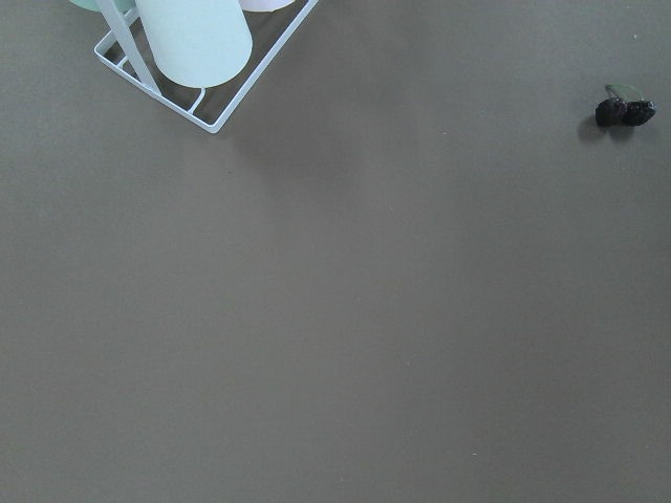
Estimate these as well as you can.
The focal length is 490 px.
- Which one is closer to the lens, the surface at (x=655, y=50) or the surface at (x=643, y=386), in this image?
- The surface at (x=643, y=386)
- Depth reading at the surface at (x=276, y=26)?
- Approx. 18.7 inches
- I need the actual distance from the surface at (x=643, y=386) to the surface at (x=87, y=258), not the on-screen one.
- Approx. 19.6 inches
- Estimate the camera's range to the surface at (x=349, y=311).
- Approx. 16.8 inches
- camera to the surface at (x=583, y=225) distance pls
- Approx. 18.0 inches
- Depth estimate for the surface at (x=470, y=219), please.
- Approx. 17.7 inches
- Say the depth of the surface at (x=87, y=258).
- Approx. 16.5 inches
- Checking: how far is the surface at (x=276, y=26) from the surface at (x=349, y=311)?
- Approx. 11.2 inches
